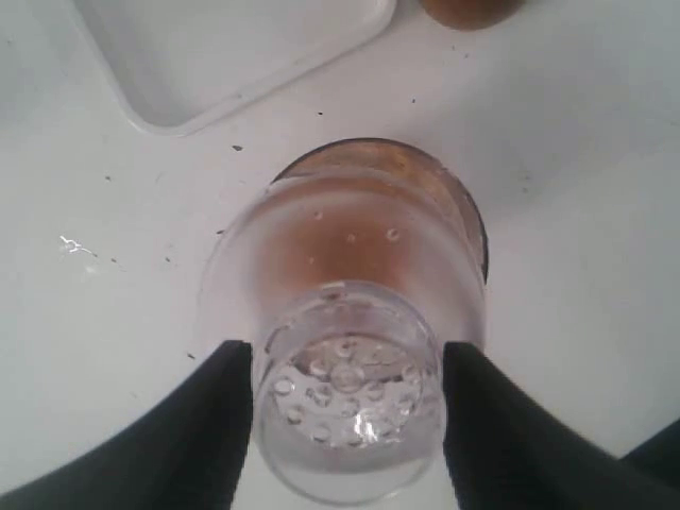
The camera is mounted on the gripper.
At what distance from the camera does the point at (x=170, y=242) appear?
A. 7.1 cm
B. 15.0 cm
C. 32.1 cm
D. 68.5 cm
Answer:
C. 32.1 cm
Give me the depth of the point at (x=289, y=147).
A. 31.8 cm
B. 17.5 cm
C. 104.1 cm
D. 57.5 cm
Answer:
A. 31.8 cm
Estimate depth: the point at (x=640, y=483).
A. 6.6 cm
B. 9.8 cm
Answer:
A. 6.6 cm
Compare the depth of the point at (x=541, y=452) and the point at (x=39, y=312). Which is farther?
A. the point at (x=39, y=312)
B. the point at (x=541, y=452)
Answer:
A. the point at (x=39, y=312)
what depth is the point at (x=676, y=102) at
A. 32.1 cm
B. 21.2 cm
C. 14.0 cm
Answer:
A. 32.1 cm
